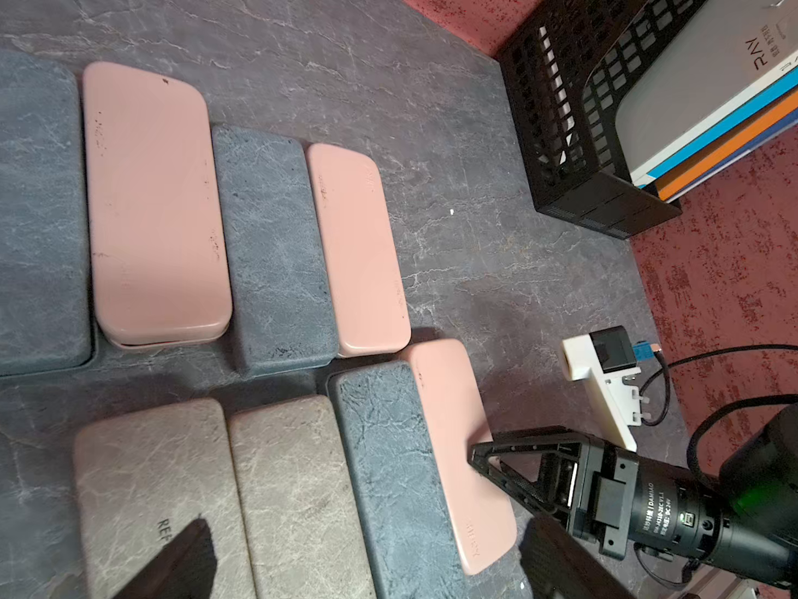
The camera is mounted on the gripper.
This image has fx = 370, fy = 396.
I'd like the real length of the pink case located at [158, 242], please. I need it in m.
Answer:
around 0.167 metres
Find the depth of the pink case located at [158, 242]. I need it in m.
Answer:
0.210 metres, roughly.
